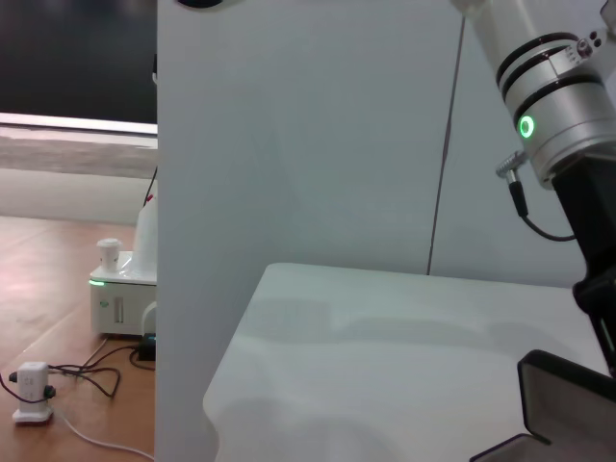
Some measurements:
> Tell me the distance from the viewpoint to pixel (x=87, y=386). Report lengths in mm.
1911mm
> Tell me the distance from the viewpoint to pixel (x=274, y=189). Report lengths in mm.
779mm
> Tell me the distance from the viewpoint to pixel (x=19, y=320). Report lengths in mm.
2331mm
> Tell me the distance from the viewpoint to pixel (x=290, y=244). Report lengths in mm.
799mm
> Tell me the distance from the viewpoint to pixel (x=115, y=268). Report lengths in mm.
2177mm
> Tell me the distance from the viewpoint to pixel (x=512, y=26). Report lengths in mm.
368mm
